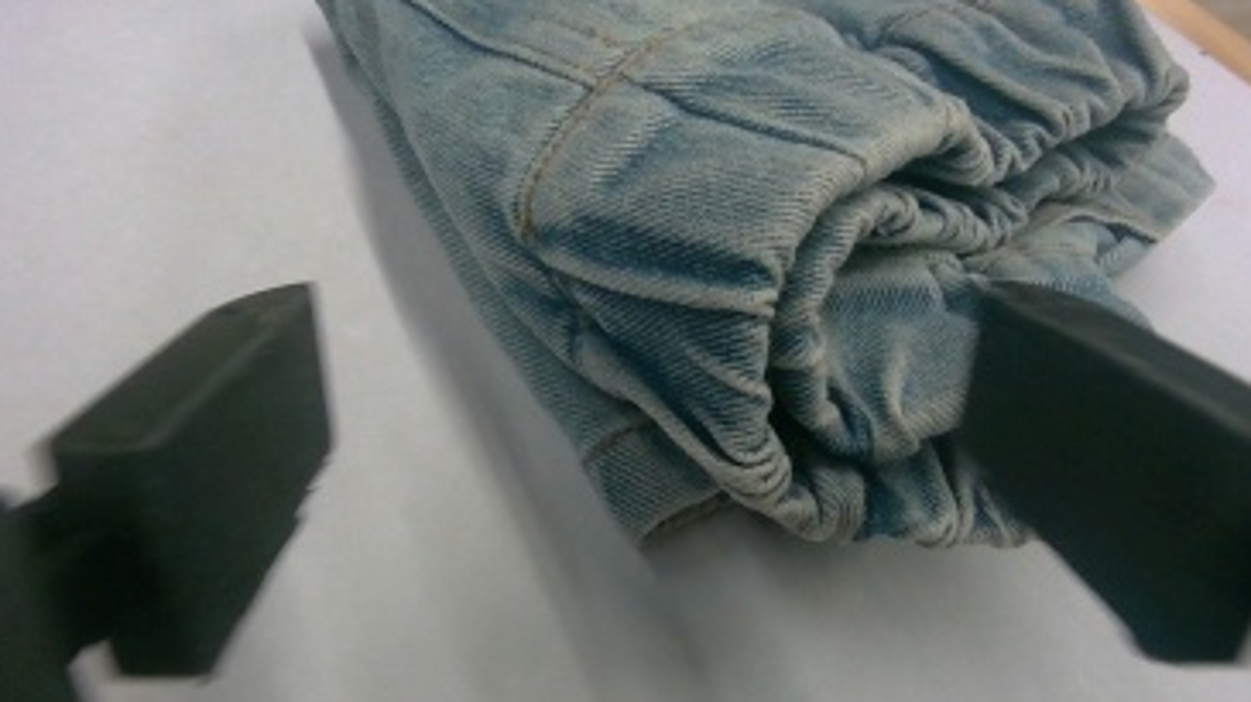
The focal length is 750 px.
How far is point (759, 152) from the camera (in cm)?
10.0
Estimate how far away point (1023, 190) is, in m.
0.146
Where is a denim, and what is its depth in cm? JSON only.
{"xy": [762, 131], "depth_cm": 10.4}
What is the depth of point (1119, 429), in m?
0.072
